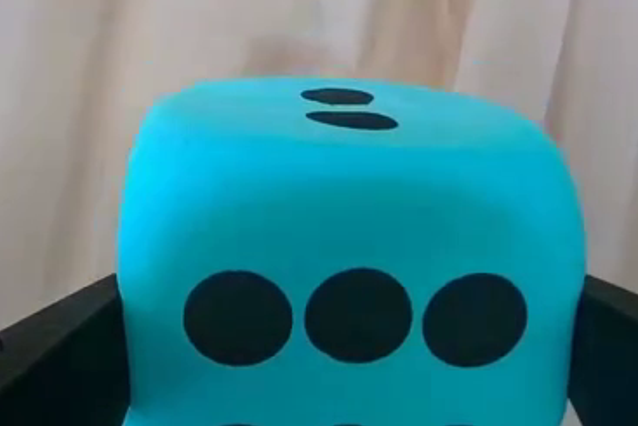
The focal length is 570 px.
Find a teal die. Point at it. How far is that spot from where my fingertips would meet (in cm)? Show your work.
Where the fingertips would meet: at (349, 286), depth ≈ 11.0 cm
Teal die: at (352, 240), depth ≈ 8.3 cm
Ahead = object depth - fingertip depth = 8.3 - 11.0 = -2.7 cm
Right of the fingertips ≈ -0.2 cm
Down from the fingertips ≈ -1.1 cm
Straight-line distance = √(ahead² + right² + down²) = √((-2.7)² + (-0.2)² + (-1.1)²) = 2.9 cm
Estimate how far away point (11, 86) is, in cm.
21.4
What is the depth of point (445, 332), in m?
0.087
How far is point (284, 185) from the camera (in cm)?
8.2
